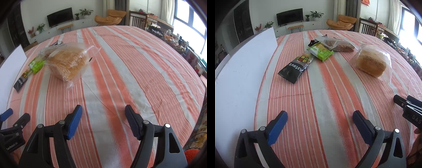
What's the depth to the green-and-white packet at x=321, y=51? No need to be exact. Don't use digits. nineteen centimetres
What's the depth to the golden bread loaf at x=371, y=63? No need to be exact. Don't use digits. fourteen centimetres
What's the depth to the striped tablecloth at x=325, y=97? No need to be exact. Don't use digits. fourteen centimetres
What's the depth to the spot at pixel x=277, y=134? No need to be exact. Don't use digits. seven centimetres
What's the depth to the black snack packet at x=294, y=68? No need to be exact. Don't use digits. sixteen centimetres
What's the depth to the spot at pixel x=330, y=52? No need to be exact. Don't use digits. twenty centimetres
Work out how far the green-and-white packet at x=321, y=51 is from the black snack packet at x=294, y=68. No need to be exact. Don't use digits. nine centimetres
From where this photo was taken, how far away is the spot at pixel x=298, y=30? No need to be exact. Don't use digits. one hundred ninety-eight centimetres
